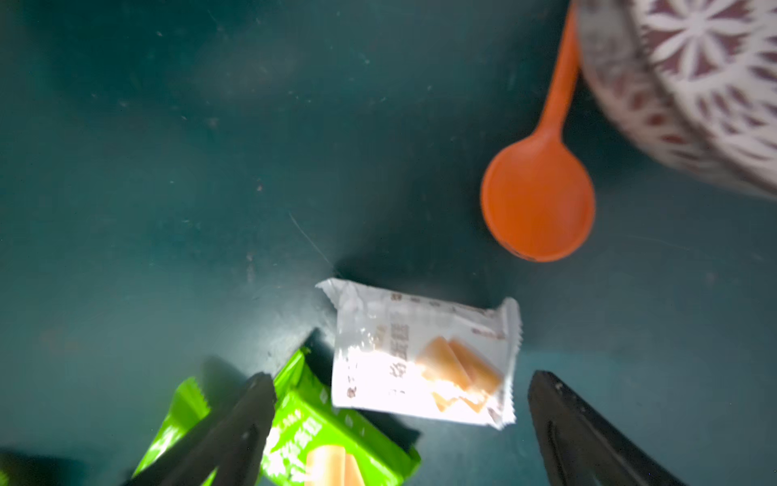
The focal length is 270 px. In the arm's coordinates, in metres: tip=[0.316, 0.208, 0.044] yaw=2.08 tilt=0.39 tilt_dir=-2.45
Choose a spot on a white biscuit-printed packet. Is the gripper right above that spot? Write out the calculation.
White biscuit-printed packet: pixel (425, 355)
Going straight down, the gripper lands at: (398, 368)
Offset right in the image ≈ 0.010 m
Offset up in the image ≈ 0.006 m
Image right, in the arm's axes = (cos(yaw), sin(yaw)) = (cos(2.08), sin(2.08)) = (-0.487, 0.873)
Image up, in the arm's axes = (-sin(yaw), cos(yaw)) = (-0.873, -0.487)
Move = offset right × image right + offset up × image up = 0.010 × (-0.487, 0.873) + 0.006 × (-0.873, -0.487) = (-0.010, 0.006) m
New position = tip + move = (0.316, 0.208) + (-0.010, 0.006) = (0.306, 0.214) m
Length of the move = √((-0.010)² + 0.006²) = 0.012 m
Lined up (within 0.02 m)? 0.012 < 0.02, so yes
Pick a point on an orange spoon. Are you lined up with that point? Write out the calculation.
Orange spoon: pixel (538, 205)
Going straight down, the gripper lands at: (398, 368)
Offset right in the image ≈ 0.054 m
Offset up in the image ≈ 0.062 m
Image right, in the arm's axes = (cos(yaw), sin(yaw)) = (cos(2.08), sin(2.08)) = (-0.487, 0.873)
Image up, in the arm's axes = (-sin(yaw), cos(yaw)) = (-0.873, -0.487)
Move = offset right × image right + offset up × image up = 0.054 × (-0.487, 0.873) + 0.062 × (-0.873, -0.487) = (-0.080, 0.017) m
New position = tip + move = (0.316, 0.208) + (-0.080, 0.017) = (0.236, 0.225) m
Length of the move = √((-0.080)² + 0.017²) = 0.082 m
Lined up (within 0.02 m)? 0.082 ≥ 0.02, so no
